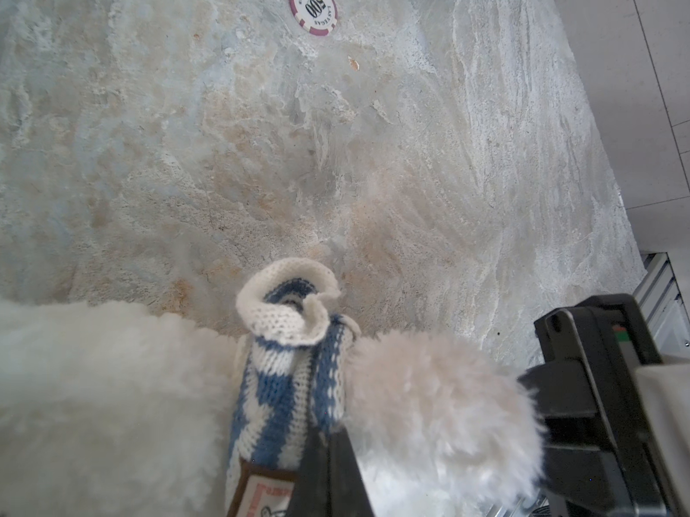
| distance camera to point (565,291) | 37.1 centimetres |
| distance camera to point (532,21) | 38.0 centimetres |
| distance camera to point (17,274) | 14.3 centimetres |
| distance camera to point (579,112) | 41.7 centimetres |
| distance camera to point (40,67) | 15.7 centimetres |
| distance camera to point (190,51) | 19.5 centimetres |
